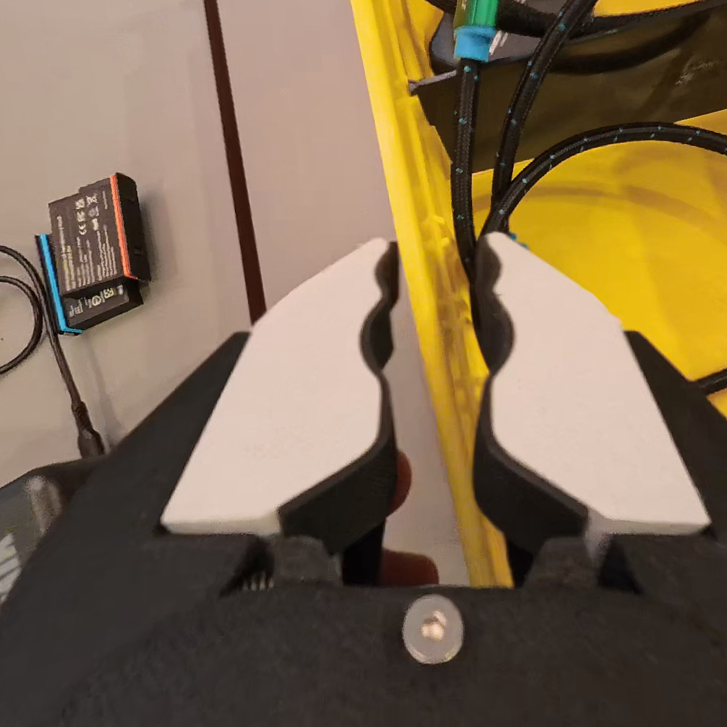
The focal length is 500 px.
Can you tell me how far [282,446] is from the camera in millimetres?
77

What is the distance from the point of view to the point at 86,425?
0.267 m

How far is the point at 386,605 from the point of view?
2.19 inches

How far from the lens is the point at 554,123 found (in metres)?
0.167

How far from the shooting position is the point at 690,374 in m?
0.180

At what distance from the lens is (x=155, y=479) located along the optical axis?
7.6 centimetres

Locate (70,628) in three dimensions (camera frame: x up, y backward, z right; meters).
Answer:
(-0.026, -0.063, -0.029)

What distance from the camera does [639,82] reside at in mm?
146

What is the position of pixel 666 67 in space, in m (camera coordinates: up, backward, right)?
(0.100, -0.139, 0.102)

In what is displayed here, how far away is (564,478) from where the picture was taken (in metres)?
0.067

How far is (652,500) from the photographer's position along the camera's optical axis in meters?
0.063

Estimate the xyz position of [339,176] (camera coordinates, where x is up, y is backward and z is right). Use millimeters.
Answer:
(93, -235, -10)
